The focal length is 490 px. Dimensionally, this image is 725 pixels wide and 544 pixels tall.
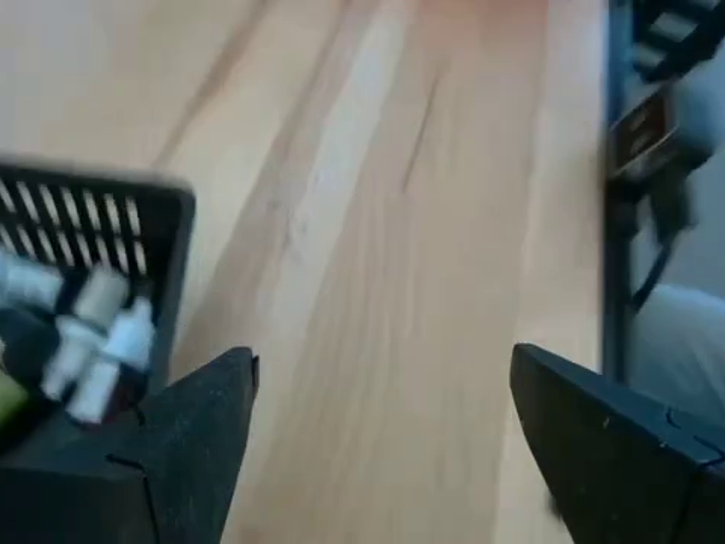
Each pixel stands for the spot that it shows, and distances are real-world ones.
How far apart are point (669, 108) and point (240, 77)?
0.762ft

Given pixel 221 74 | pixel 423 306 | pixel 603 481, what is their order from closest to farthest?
1. pixel 603 481
2. pixel 423 306
3. pixel 221 74

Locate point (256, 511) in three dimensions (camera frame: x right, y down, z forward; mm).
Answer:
(-38, 86, 172)

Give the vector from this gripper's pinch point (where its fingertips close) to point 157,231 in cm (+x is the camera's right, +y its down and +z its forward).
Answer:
(-7.0, -3.3, 4.5)

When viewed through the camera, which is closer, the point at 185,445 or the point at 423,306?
the point at 185,445

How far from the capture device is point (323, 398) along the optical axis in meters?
0.198

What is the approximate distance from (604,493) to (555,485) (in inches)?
0.59

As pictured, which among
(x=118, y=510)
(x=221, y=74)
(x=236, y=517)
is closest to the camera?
(x=118, y=510)

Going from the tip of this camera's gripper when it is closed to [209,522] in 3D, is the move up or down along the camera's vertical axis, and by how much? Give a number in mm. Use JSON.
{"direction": "down", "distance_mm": 21}

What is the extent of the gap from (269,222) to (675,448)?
191 mm

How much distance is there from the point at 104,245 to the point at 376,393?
0.119 m

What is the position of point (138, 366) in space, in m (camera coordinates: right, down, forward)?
(-0.070, 0.029, 0.148)

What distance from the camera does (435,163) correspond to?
0.277m

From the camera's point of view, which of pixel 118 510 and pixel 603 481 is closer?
pixel 118 510

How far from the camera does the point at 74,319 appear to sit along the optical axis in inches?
5.74

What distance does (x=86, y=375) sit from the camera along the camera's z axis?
0.467 feet

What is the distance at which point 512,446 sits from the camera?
0.212 metres

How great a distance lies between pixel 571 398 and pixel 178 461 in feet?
0.209

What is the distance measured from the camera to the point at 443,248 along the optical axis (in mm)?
251

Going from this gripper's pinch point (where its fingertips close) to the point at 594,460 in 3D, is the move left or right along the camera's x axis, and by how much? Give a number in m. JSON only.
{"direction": "right", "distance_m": 0.033}

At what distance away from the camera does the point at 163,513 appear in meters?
0.062

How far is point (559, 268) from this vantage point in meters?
0.267

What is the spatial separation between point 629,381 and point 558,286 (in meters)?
0.057

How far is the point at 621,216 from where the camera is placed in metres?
0.288

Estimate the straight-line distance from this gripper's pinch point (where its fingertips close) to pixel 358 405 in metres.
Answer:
0.098

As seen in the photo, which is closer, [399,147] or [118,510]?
[118,510]

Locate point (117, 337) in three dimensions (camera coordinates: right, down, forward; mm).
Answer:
(-77, 20, 148)
